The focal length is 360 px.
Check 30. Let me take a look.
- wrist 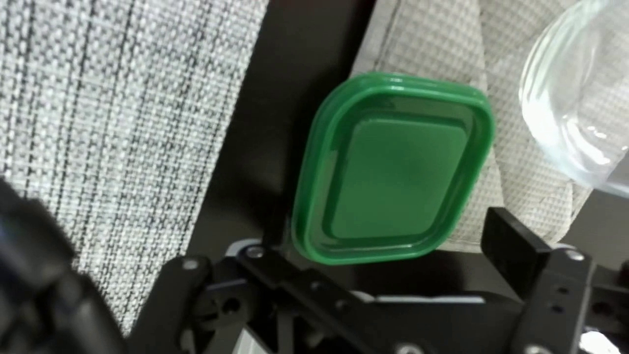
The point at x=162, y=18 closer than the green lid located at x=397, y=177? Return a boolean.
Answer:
True
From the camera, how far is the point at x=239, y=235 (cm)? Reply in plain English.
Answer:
It's about 14.9 cm away.
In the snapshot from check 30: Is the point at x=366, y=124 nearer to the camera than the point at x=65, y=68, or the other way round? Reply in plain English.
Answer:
The nearer one is the point at x=65, y=68.
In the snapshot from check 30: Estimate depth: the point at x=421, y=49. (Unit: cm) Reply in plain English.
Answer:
The depth is 13.8 cm.
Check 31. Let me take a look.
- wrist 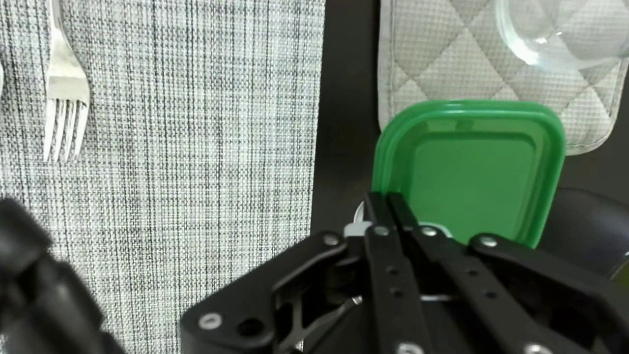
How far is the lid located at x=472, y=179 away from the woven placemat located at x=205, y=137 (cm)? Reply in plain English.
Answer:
I get 16.4 cm.
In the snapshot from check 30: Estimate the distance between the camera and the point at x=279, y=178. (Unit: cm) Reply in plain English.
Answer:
I'd say 14.5 cm.
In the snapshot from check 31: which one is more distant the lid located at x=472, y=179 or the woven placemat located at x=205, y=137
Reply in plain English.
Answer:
the woven placemat
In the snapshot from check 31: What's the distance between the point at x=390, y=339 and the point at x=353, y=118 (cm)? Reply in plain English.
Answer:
It's about 19.7 cm.
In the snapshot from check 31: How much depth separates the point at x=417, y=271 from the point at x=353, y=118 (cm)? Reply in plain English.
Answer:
The point at x=353, y=118 sits 13.3 cm further back.
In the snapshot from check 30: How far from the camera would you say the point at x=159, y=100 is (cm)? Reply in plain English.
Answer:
Close to 11.4 cm.
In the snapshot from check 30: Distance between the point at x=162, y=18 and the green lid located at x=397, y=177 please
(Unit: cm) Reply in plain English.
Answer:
They're about 10.3 cm apart.
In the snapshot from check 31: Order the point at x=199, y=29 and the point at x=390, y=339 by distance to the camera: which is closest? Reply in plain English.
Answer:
The point at x=390, y=339.
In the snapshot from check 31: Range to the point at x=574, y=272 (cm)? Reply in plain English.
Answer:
It's roughly 10.4 cm from the lens.
